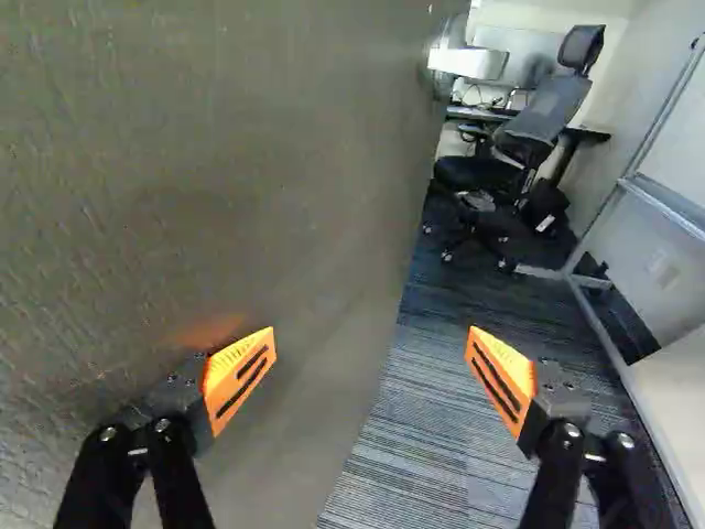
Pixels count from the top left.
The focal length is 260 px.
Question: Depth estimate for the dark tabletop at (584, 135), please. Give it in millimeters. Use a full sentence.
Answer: In camera coordinates, the dark tabletop at (584, 135) has a depth of 1864 millimeters.

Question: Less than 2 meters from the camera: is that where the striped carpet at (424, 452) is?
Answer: yes

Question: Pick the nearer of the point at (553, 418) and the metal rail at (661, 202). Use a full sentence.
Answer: Out of the point at (553, 418) and the metal rail at (661, 202), closest to the camera is the point at (553, 418).

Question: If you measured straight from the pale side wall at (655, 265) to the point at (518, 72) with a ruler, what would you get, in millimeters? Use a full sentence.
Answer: The 3D distance between the pale side wall at (655, 265) and the point at (518, 72) comes to 1696 millimeters.

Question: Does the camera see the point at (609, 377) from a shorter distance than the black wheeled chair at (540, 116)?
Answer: yes

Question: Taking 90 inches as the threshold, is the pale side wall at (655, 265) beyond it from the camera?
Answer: no

